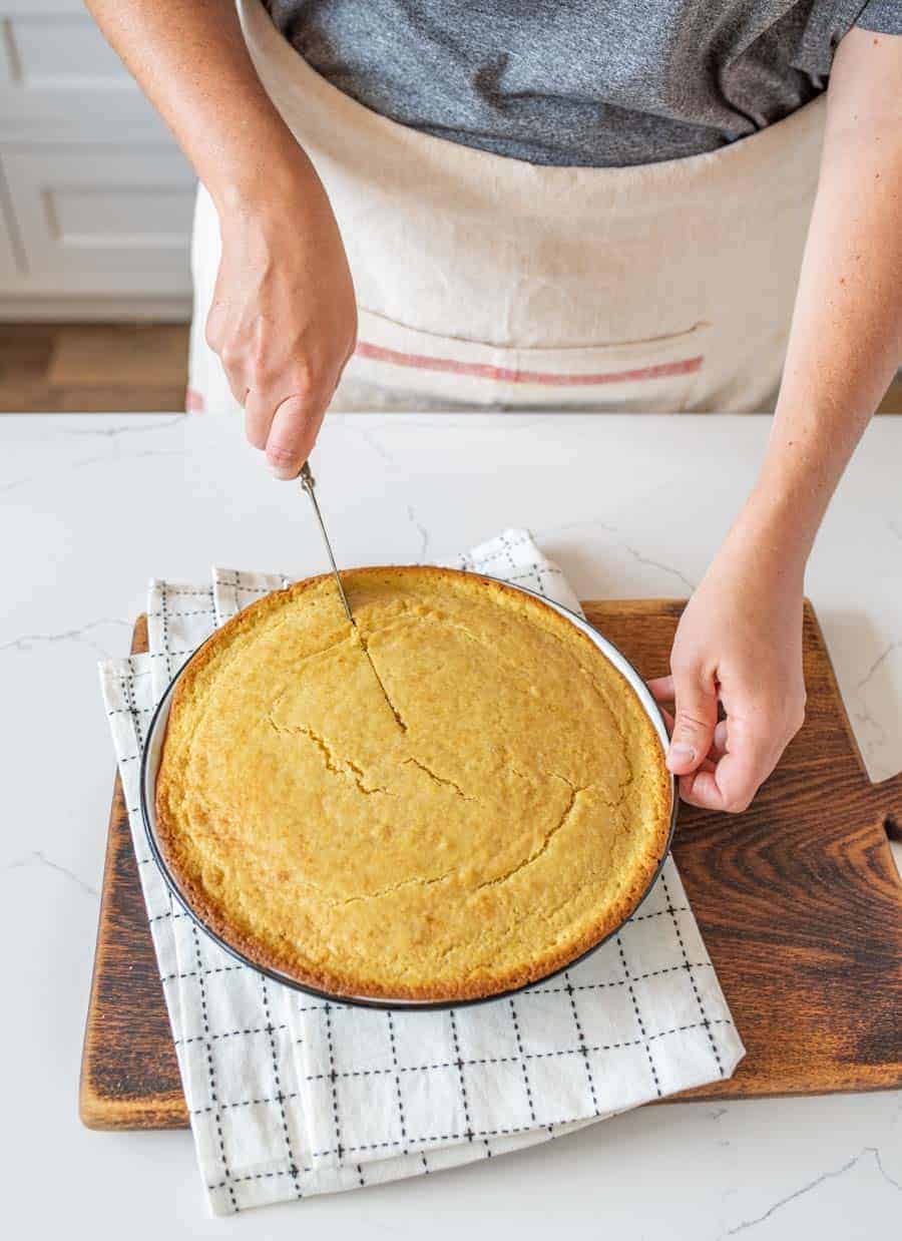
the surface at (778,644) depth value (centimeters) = 84
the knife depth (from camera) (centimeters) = 86
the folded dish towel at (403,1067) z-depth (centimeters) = 77
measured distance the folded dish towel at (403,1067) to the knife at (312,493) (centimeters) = 29
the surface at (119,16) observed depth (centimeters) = 89
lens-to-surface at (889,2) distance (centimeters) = 87
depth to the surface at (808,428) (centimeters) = 86
